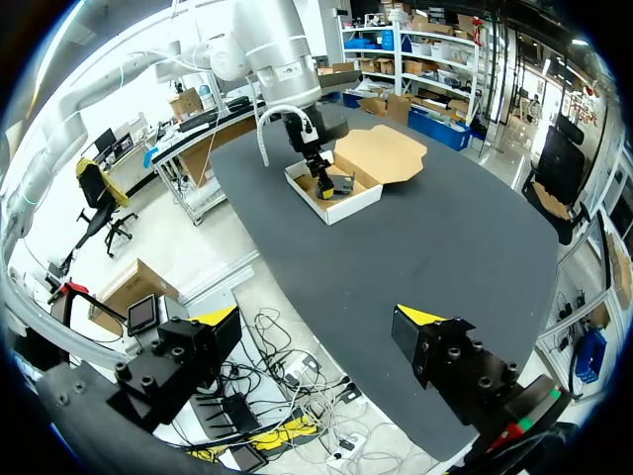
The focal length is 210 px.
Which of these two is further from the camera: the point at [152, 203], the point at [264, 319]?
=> the point at [152, 203]
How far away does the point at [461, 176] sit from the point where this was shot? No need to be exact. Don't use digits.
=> forty-eight centimetres
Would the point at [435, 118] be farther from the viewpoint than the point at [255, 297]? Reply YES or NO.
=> YES
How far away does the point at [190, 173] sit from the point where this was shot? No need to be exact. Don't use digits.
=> one hundred forty-four centimetres
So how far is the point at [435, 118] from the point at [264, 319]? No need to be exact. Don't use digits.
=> two hundred seventy-five centimetres
